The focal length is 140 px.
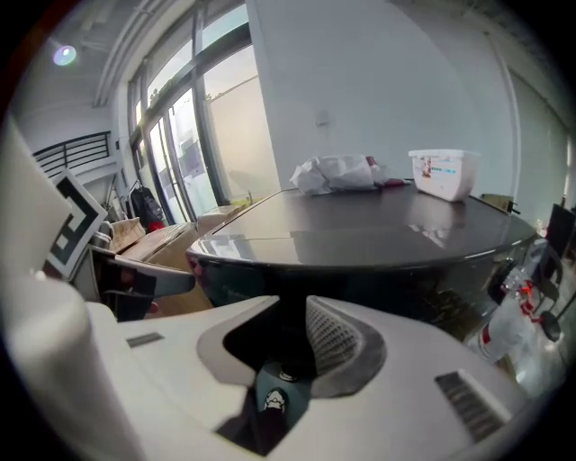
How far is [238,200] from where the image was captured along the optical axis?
1.507 m

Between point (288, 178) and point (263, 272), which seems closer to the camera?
point (263, 272)

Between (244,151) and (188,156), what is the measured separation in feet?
3.081

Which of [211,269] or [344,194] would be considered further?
[344,194]

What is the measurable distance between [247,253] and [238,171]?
1.472m

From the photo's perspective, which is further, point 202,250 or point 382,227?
point 202,250

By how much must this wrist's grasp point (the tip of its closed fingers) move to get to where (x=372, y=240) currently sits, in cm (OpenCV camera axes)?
(8.4, -4.1, 1.7)

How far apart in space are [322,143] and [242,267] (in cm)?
92.9

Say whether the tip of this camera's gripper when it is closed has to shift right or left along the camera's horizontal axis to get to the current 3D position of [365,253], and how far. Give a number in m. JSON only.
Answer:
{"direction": "right", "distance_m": 0.069}

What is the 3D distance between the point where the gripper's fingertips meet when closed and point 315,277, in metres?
0.028

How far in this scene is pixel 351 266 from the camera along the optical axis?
10.0cm

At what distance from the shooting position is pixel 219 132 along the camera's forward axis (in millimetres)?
1215

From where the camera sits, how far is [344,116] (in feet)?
2.256

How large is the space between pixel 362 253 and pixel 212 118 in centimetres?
192.2

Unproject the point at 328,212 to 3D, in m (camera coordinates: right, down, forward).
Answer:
(0.057, -0.025, 0.214)

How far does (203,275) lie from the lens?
169 millimetres

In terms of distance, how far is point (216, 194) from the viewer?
1.513m

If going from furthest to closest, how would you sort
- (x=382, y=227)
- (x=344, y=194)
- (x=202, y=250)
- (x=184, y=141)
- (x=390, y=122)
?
(x=184, y=141) > (x=390, y=122) > (x=344, y=194) > (x=202, y=250) > (x=382, y=227)

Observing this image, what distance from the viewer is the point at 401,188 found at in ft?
0.962

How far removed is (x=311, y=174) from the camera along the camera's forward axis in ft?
1.140

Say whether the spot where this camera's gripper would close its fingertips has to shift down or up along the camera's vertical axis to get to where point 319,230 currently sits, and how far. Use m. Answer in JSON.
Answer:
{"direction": "up", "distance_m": 0.050}

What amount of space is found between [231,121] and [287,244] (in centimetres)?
163.5

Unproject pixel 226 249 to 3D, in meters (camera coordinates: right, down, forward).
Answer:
(-0.086, 0.027, 0.161)

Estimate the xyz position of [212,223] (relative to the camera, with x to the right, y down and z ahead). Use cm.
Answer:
(-78.6, -4.5, 120.1)

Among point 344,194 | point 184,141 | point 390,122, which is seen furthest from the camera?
point 184,141

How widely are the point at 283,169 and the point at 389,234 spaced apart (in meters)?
0.931

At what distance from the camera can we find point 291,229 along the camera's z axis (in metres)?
0.182
